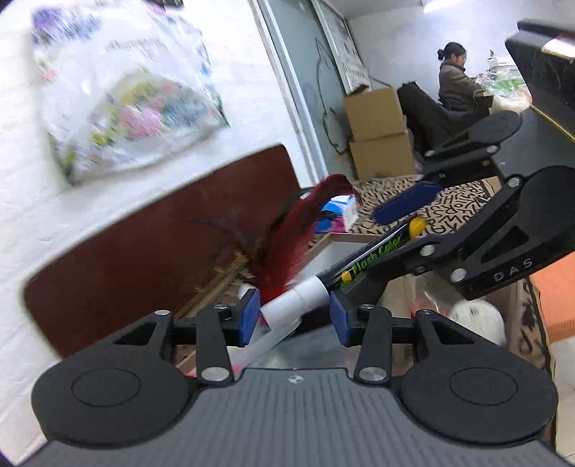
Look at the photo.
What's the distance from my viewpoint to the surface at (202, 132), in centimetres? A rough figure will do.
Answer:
48
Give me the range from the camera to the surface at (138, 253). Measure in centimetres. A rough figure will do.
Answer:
36
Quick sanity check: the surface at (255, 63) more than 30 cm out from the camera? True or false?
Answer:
true
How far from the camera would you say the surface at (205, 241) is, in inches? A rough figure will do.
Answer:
20
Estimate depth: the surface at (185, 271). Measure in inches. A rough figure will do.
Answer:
17
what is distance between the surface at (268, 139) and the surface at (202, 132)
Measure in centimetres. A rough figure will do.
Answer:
38
